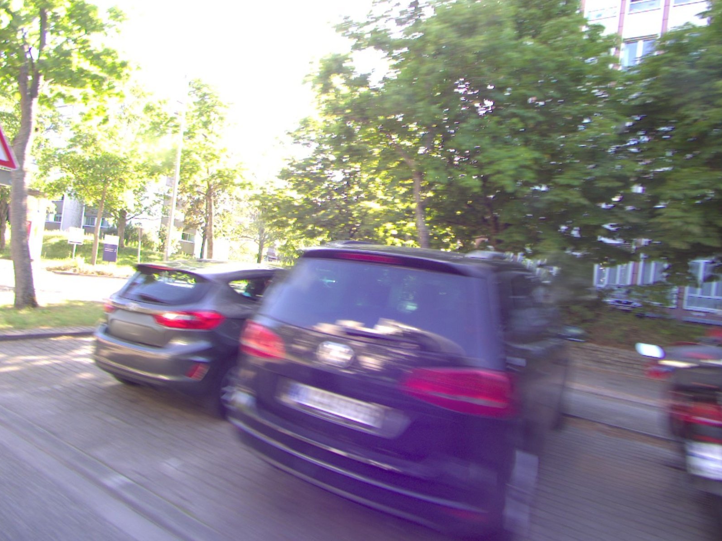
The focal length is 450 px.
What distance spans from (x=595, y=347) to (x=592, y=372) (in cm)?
122

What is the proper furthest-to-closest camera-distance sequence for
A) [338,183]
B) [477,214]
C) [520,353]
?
[338,183] → [477,214] → [520,353]

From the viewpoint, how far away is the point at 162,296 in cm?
414

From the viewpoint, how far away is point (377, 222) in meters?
13.0

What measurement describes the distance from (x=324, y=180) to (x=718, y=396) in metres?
12.9

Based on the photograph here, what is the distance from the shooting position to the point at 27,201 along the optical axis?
327 inches

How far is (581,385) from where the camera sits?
7.93 meters

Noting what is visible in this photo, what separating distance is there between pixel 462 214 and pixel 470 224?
1.26m

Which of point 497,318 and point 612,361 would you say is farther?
point 612,361

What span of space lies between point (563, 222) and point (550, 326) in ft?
30.0

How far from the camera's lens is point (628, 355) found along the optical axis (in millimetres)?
10417

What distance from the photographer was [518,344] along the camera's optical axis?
251 cm

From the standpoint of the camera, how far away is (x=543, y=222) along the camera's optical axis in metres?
12.3

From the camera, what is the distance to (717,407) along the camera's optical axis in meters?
2.96

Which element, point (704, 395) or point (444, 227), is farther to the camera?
point (444, 227)

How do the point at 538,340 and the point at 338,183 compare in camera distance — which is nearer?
the point at 538,340

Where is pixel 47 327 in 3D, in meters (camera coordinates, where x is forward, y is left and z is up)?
(7.03, 5.02, -0.88)

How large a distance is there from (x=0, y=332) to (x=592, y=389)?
366 inches

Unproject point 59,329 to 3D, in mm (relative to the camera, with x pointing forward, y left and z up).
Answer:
(7040, 4843, -908)

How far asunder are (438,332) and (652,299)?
1256 centimetres

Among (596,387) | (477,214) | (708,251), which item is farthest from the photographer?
(477,214)

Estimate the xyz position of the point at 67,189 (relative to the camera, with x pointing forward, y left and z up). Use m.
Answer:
(23.47, 15.61, 4.13)

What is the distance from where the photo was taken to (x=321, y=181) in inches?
574
